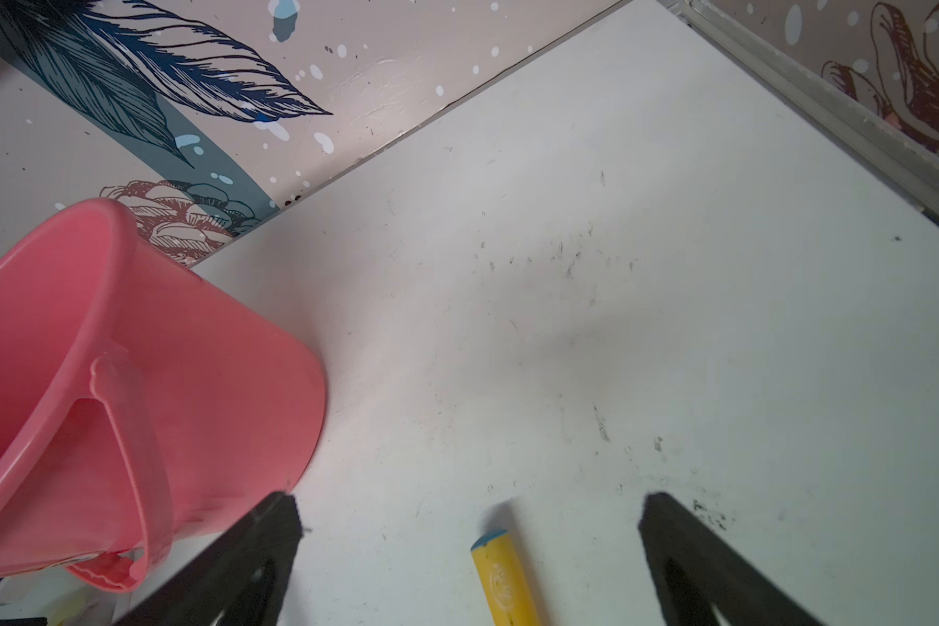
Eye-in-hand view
- the yellow crayon near column 500, row 574 left/right of gripper: Right.
- tool tip to the yellow crayon near column 500, row 574 along axis: 5.3 cm.
- Tool tip up/down in camera frame to the yellow crayon near column 500, row 574: Down.
